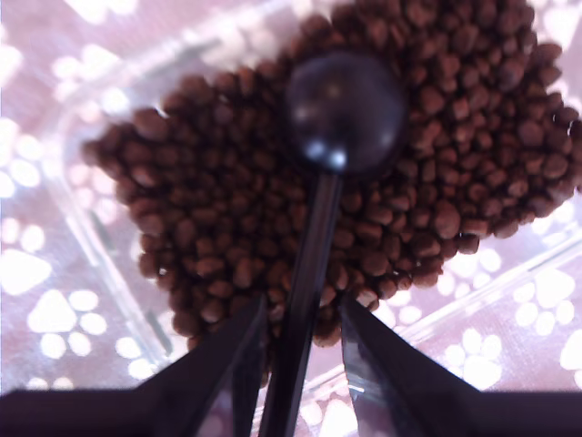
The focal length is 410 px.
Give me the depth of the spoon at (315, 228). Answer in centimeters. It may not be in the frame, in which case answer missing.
about 12.8 cm
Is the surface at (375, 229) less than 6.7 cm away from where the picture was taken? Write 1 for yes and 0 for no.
0
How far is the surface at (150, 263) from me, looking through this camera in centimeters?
about 13.4 cm
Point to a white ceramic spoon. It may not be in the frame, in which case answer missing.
missing
